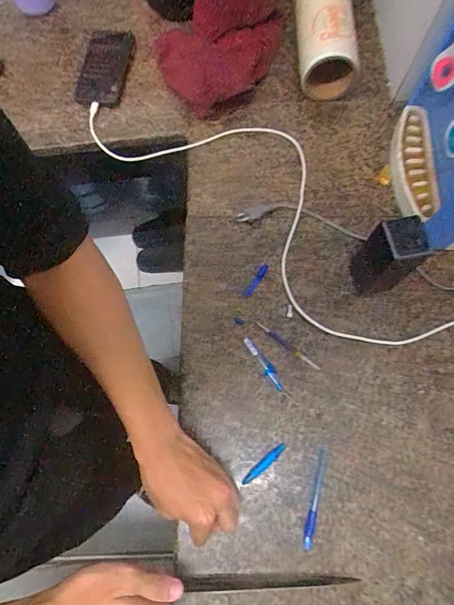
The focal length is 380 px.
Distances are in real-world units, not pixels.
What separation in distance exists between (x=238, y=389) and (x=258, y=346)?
6.3 cm

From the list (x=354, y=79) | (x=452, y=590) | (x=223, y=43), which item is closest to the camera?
(x=452, y=590)

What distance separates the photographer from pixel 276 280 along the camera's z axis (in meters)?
0.559

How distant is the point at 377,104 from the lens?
653 millimetres

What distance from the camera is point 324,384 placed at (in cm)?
51.5

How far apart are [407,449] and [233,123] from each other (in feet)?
1.799

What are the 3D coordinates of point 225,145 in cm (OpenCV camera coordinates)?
(-0.3, -25.6, 62.7)

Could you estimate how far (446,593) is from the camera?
438 mm

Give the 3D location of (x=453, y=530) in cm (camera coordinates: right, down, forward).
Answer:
(27.0, 27.1, 45.7)

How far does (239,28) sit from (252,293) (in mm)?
508

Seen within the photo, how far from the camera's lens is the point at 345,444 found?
491 millimetres

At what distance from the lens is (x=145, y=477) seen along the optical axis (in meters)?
0.402

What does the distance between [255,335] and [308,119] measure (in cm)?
38.2

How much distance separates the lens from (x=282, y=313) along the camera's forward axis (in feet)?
1.781

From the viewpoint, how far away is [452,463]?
483 mm

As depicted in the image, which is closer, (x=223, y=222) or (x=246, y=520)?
(x=246, y=520)

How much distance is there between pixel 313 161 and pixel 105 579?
0.623 meters

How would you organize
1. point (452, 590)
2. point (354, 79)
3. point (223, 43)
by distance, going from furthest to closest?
1. point (223, 43)
2. point (354, 79)
3. point (452, 590)

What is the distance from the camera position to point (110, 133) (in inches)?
25.21

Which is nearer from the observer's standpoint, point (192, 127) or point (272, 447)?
point (272, 447)

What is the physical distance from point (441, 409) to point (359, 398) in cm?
10.6

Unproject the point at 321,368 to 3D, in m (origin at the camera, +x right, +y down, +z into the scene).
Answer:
(0.128, 0.090, 0.520)

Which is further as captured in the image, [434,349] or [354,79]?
[354,79]
